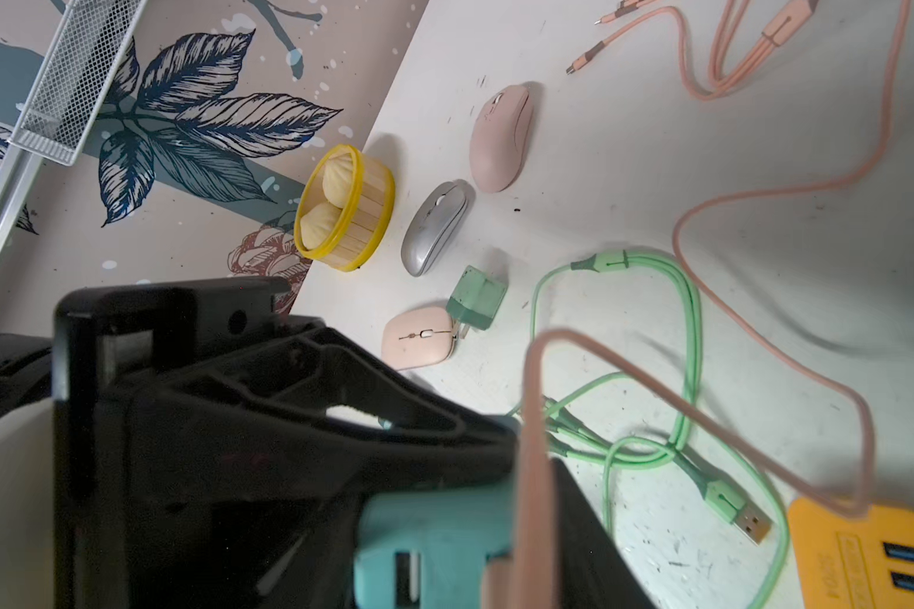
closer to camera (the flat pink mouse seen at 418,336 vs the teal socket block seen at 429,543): The teal socket block.
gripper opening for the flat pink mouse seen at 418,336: 57 mm.
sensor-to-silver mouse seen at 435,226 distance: 439 mm.
